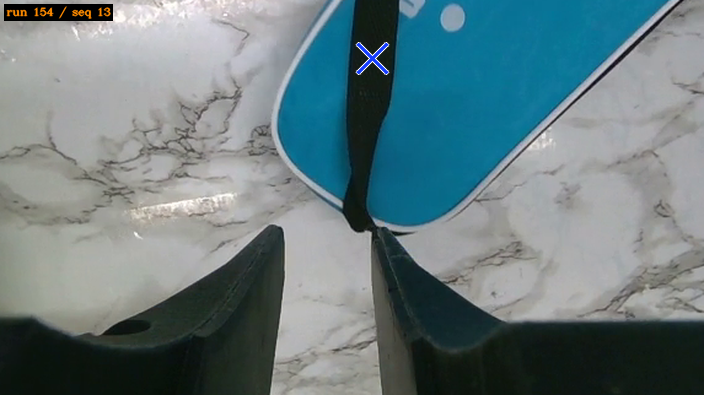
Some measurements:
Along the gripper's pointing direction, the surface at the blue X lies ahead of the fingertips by 4 inches.
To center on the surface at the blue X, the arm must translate right.
